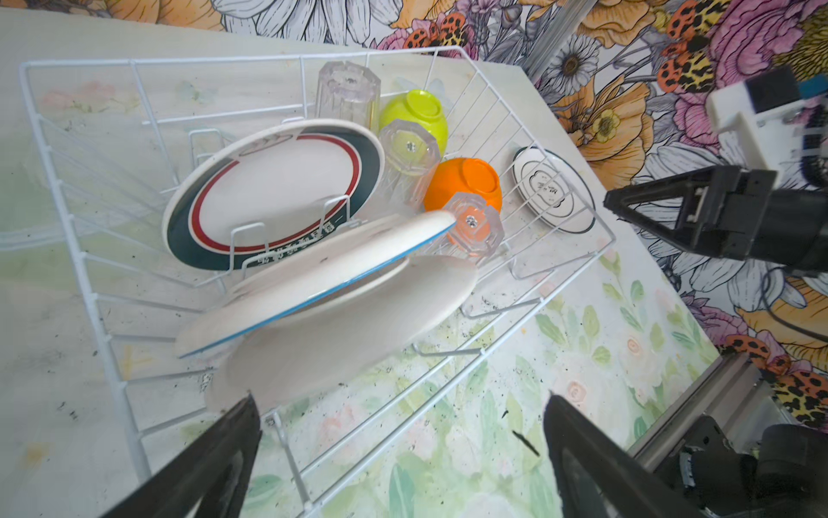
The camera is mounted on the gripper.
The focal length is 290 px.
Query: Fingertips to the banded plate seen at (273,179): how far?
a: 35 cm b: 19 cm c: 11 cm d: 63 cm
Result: b
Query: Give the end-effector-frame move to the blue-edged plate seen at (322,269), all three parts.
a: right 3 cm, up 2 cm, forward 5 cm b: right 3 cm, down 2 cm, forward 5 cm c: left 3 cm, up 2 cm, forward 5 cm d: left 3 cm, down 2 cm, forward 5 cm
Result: c
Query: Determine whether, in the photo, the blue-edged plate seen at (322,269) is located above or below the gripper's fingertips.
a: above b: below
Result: a
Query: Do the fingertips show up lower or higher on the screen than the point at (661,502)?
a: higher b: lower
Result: a
